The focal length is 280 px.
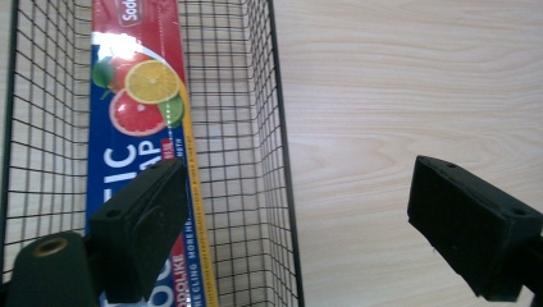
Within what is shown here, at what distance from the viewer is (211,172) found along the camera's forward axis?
240 mm

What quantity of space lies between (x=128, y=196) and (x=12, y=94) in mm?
136

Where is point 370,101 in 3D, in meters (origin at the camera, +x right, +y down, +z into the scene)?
(0.104, -0.055, 0.291)

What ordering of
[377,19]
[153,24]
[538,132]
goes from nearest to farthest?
1. [153,24]
2. [377,19]
3. [538,132]

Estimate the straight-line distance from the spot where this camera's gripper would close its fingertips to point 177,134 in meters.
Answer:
0.07

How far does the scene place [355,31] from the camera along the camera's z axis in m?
0.30

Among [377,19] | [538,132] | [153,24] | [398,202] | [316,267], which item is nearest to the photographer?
[153,24]

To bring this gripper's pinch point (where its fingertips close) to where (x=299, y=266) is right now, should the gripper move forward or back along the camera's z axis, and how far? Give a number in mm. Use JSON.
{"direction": "forward", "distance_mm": 42}

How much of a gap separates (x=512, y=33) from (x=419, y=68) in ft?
0.55

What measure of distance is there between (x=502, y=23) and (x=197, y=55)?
39.1 centimetres

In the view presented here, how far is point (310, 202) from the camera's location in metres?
0.26

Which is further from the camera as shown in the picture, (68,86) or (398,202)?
(398,202)

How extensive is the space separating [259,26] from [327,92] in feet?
0.31

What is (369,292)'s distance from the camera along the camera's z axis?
254mm

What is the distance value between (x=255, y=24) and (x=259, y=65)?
0.140 ft

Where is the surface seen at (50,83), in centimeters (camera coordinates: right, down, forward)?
(-17.5, -5.5, 21.8)

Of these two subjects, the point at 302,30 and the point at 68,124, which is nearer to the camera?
the point at 68,124

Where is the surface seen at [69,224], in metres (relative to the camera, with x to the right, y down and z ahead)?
(-0.151, 0.053, 0.206)

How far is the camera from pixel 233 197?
0.24m

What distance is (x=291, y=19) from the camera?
0.28 metres

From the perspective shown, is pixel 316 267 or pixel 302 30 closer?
pixel 316 267

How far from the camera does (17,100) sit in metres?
0.21

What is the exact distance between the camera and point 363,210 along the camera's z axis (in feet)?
0.88

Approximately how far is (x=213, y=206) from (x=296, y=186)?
0.08 metres

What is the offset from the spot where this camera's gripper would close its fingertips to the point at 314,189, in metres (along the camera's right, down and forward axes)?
(0.030, 0.026, 0.146)

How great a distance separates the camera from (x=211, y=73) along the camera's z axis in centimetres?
25.3

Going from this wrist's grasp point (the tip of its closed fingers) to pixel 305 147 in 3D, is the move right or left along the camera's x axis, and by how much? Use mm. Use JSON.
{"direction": "right", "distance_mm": 22}
